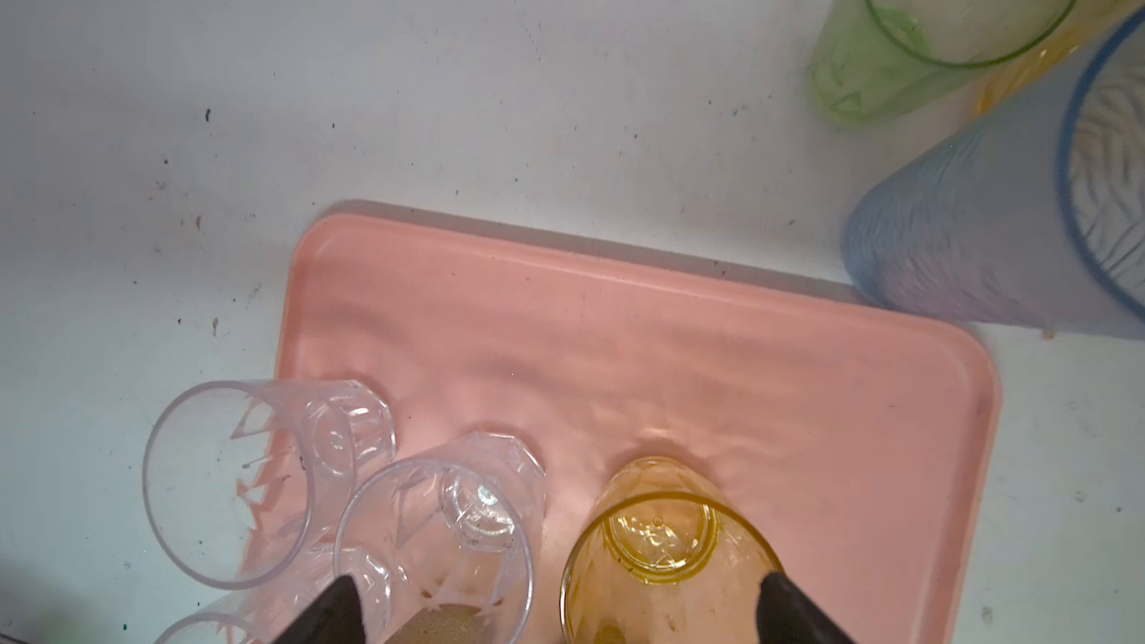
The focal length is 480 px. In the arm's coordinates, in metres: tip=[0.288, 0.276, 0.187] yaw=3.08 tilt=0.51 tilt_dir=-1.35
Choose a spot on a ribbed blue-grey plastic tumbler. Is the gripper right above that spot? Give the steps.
Ribbed blue-grey plastic tumbler: pixel (1004, 239)
Spot straight below the gripper: (604, 435)
Gap right in the picture ≈ 0.118 m
Gap up in the picture ≈ 0.076 m
Picture right, in the arm's axes = (cos(yaw), sin(yaw)) = (cos(3.08), sin(3.08)) = (-0.998, 0.062)
Picture up, in the arm's axes = (-sin(yaw), cos(yaw)) = (-0.062, -0.998)
Move = gap right × picture right + gap up × picture up = 0.118 × (-0.998, 0.062) + 0.076 × (-0.062, -0.998) = (-0.122, -0.069) m
New position = tip + move = (0.288, 0.276) + (-0.122, -0.069) = (0.166, 0.207) m
Length of the move = √((-0.122)² + (-0.069)²) = 0.140 m
Lined up (within 0.02 m)? 0.140 ≥ 0.02, so no
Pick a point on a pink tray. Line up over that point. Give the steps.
Pink tray: pixel (830, 407)
Spot straight below the gripper: (604, 435)
Gap right in the picture ≈ 0.119 m
Gap up in the picture ≈ 0.018 m
Picture right, in the arm's axes = (cos(yaw), sin(yaw)) = (cos(3.08), sin(3.08)) = (-0.998, 0.062)
Picture up, in the arm's axes = (-sin(yaw), cos(yaw)) = (-0.062, -0.998)
Move = gap right × picture right + gap up × picture up = 0.119 × (-0.998, 0.062) + 0.018 × (-0.062, -0.998) = (-0.120, -0.011) m
New position = tip + move = (0.288, 0.276) + (-0.120, -0.011) = (0.168, 0.265) m
Length of the move = √((-0.120)² + (-0.011)²) = 0.121 m
Already lined up (within 0.02 m)? 0.121 ≥ 0.02, so no
